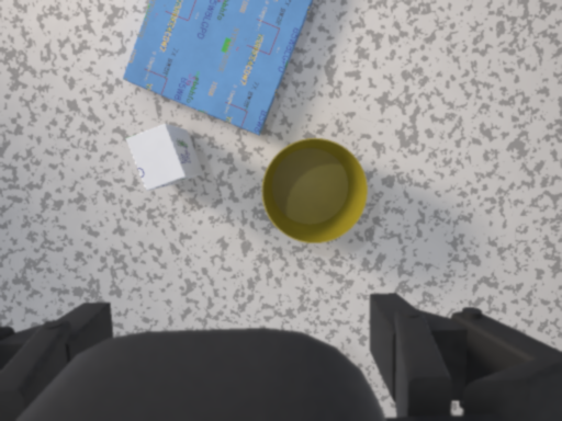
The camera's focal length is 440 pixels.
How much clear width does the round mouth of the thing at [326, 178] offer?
about 0.09 m
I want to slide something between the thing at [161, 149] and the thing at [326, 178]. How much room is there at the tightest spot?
about 0.07 m
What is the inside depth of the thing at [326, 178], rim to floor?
about 0.07 m
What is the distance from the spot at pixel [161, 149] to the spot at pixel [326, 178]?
about 0.17 m
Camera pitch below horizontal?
about 83 deg
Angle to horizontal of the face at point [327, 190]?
about 0 deg
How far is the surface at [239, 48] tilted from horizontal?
about 0 deg
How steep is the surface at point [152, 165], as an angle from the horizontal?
about 0 deg
